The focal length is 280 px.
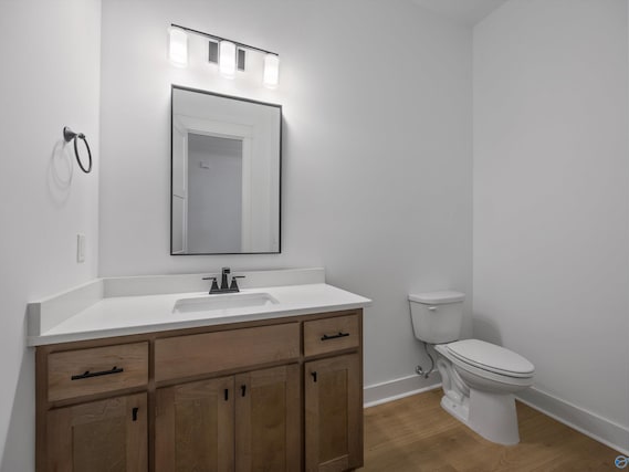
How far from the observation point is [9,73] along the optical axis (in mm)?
763

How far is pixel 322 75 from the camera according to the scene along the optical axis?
1.89 metres

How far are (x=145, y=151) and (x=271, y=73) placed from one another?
85 cm

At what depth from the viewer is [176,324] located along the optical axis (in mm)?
1032

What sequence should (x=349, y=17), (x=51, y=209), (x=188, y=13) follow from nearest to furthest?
(x=51, y=209), (x=188, y=13), (x=349, y=17)

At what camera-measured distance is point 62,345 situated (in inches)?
35.4

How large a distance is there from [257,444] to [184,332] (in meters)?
0.57

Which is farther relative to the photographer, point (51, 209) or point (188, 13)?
point (188, 13)

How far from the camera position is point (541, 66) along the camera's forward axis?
2.04 m

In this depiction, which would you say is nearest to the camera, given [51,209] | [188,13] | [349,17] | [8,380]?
[8,380]

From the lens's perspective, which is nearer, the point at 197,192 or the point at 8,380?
the point at 8,380

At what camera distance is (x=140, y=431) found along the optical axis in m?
0.99

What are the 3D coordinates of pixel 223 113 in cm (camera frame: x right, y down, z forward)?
(-52, -71, 162)

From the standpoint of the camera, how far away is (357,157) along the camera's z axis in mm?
2006

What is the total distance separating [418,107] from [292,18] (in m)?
1.12

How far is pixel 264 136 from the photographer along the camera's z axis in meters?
1.72

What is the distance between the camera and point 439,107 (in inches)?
92.1

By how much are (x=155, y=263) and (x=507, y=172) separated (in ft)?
8.35

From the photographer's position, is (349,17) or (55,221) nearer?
(55,221)

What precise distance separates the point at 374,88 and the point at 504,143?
112 cm

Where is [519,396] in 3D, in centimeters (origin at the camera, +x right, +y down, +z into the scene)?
(150, 118, 214)

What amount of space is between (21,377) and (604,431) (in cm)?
276

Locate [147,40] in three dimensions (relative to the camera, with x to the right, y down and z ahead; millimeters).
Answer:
(-883, -1032, 1471)
